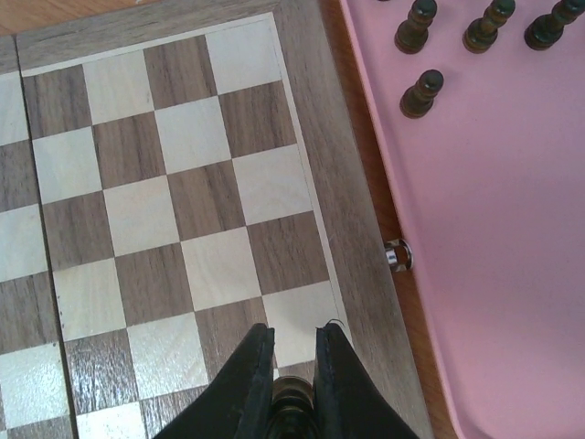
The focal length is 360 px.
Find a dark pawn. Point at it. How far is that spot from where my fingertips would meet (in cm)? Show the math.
Where the fingertips would meet: at (296, 345), depth ~ 9.5 cm
Dark pawn: at (417, 100), depth ~ 16.7 cm
Ahead = object depth - fingertip depth = 16.7 - 9.5 = 7.2 cm
Right of the fingertips ~ 5.7 cm
Down from the fingertips ~ -9.0 cm
Distance = sqrt(ahead**2 + right**2 + down**2) = sqrt(7.2**2 + 5.7**2 + (-9.0)**2) = 12.9 cm
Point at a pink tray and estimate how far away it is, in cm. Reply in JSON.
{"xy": [486, 173], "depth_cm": 17.6}
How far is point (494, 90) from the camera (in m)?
0.18
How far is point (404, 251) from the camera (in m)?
0.16
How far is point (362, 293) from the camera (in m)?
0.15
